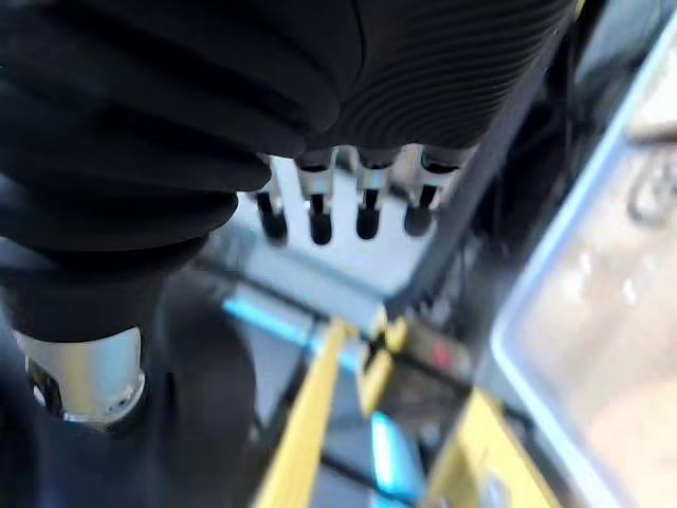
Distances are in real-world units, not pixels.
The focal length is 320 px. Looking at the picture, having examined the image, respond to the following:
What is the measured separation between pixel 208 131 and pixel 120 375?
0.462 ft

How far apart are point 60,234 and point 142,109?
3.6 centimetres

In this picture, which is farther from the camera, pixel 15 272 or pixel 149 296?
pixel 149 296

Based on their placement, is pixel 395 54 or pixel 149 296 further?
pixel 149 296

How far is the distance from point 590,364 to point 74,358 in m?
0.430

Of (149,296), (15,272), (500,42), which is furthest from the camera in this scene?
(149,296)

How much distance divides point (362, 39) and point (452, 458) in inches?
42.93

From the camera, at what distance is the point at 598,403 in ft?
1.014

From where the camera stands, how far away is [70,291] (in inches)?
3.35

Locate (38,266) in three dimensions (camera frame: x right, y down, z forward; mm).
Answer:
(-76, 0, 80)

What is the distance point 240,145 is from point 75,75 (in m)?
0.026

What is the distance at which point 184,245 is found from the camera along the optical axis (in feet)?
0.296

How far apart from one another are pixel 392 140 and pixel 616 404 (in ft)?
1.160

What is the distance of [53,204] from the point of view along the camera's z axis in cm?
6.0

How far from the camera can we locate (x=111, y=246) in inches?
2.85

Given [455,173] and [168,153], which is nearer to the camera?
[168,153]

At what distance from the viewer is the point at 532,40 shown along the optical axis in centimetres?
5.8

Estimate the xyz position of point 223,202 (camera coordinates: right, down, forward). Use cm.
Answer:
(-2.9, -1.7, 8.2)

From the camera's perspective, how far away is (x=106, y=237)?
6.9 centimetres

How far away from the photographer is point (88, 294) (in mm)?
86

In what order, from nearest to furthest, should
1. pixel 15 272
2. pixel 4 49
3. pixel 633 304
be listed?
pixel 4 49, pixel 15 272, pixel 633 304

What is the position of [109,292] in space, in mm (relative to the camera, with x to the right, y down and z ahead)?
(-63, 7, 88)

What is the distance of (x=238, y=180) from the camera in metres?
0.070
